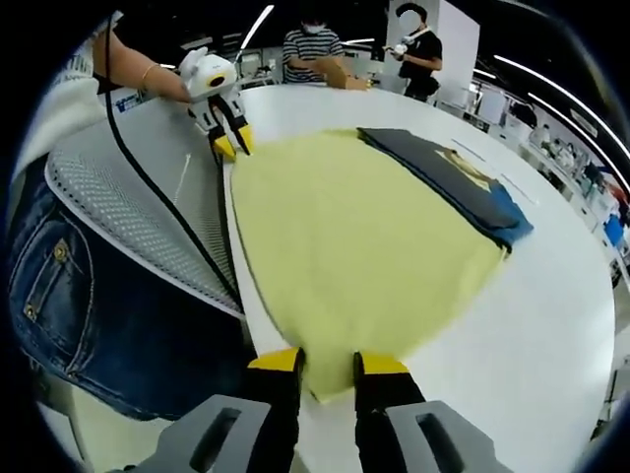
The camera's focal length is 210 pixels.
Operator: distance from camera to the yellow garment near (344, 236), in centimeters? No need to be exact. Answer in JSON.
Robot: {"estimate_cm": 18}
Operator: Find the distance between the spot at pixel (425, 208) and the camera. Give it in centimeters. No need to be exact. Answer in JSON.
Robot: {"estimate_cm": 21}
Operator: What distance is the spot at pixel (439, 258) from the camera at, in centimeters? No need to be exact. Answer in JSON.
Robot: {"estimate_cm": 17}
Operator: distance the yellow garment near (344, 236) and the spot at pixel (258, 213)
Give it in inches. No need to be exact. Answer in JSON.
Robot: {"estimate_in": 3}
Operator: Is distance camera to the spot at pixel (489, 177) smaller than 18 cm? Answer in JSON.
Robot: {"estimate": false}
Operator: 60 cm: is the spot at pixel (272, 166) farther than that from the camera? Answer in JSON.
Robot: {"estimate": false}
